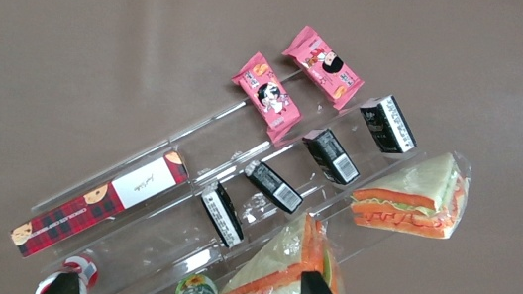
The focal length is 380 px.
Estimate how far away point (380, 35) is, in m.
0.63
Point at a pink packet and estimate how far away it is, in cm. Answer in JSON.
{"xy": [309, 49], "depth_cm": 55.4}
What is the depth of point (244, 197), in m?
0.61
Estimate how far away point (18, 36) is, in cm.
58.7
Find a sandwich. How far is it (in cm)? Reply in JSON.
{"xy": [419, 199], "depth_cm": 38.9}
